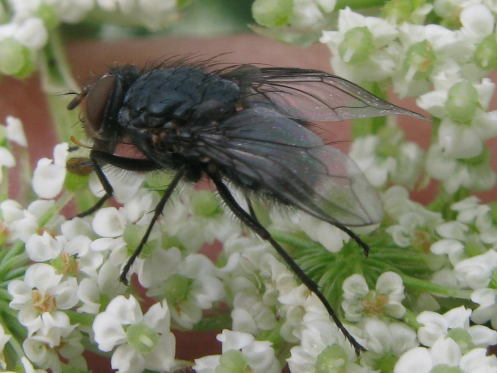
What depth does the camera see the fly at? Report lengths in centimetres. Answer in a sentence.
The fly appears at a camera distance of 3.8 centimetres.

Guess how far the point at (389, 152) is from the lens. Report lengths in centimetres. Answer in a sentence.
In camera coordinates, the point at (389, 152) has a depth of 4.6 centimetres.

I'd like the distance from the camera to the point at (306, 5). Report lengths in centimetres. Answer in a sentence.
In camera coordinates, the point at (306, 5) has a depth of 4.4 centimetres.

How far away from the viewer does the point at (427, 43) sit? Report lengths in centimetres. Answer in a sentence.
The range from the camera to the point at (427, 43) is 4.2 centimetres.

